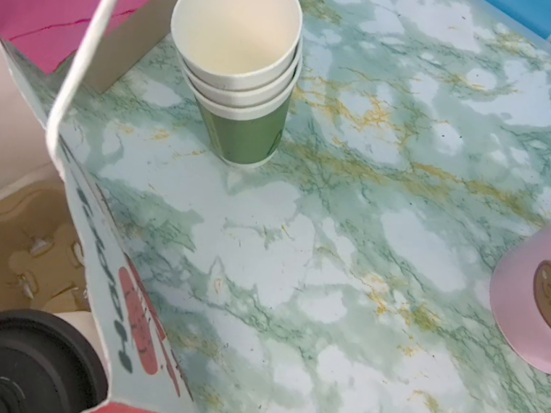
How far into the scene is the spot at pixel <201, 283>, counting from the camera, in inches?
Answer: 15.7 in
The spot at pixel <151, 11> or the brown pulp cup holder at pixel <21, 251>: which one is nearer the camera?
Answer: the brown pulp cup holder at pixel <21, 251>
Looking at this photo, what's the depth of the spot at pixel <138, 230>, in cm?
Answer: 41.3 cm
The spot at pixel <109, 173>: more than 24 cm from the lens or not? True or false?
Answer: true
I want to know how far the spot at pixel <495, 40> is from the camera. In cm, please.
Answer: 51.2 cm
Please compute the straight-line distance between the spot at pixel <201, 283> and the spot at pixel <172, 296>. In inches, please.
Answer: 1.0 in
